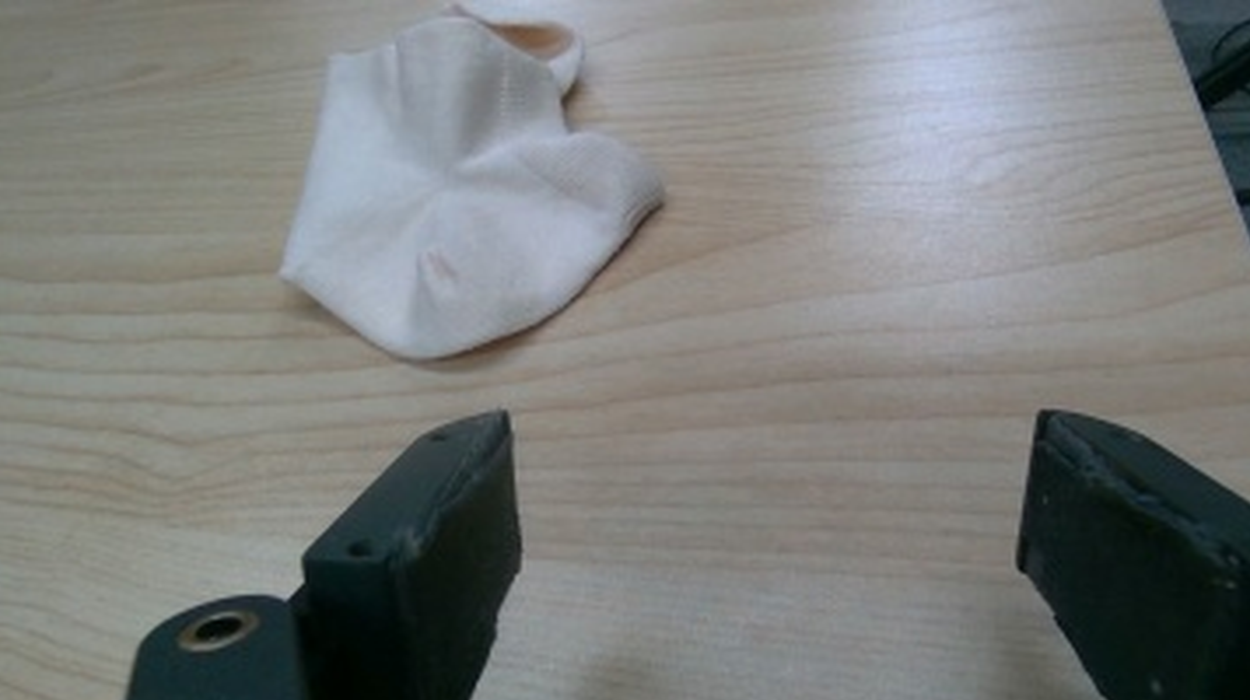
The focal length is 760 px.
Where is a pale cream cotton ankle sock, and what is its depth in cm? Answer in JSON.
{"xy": [470, 208], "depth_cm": 18.7}
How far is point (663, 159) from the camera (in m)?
0.195
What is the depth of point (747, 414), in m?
0.142
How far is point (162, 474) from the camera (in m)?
0.155
